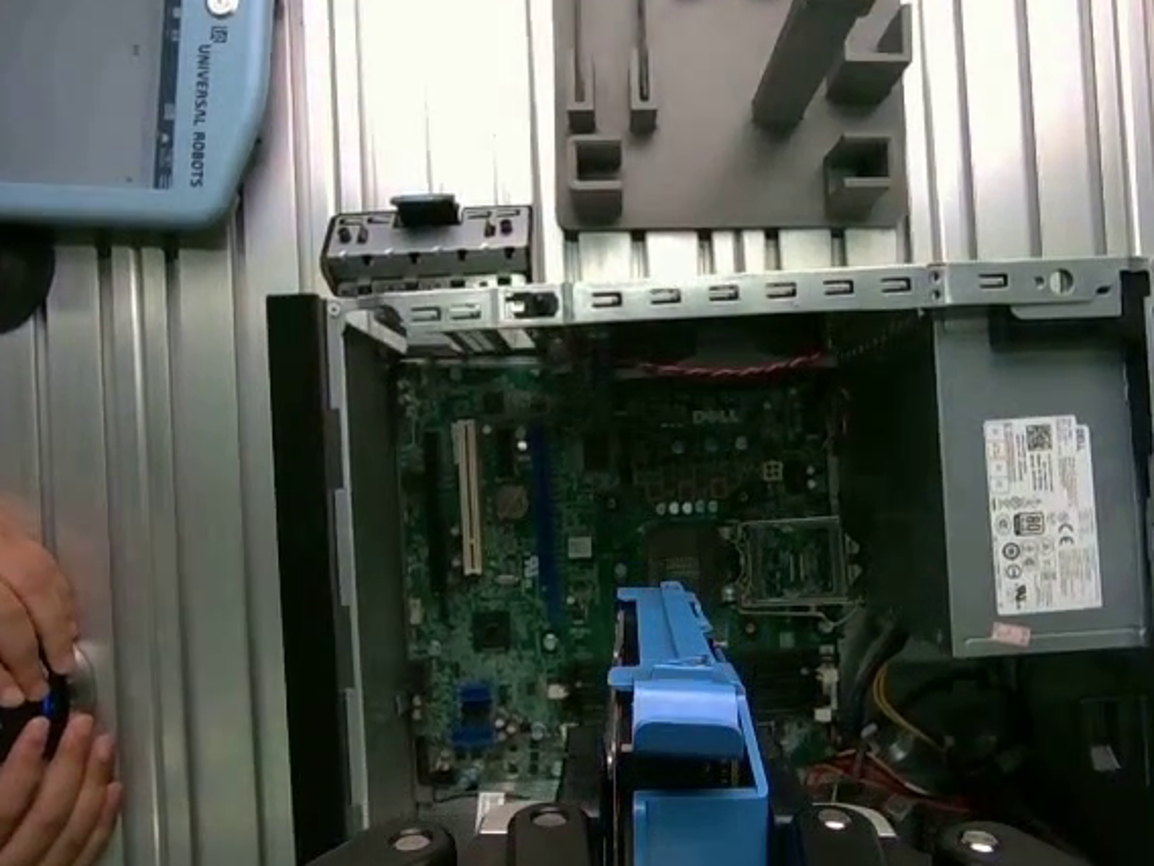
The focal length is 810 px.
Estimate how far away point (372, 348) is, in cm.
39.4
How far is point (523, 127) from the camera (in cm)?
48.0
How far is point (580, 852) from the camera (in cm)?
10.0
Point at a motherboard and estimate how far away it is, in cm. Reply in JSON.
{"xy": [557, 488], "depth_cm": 45.7}
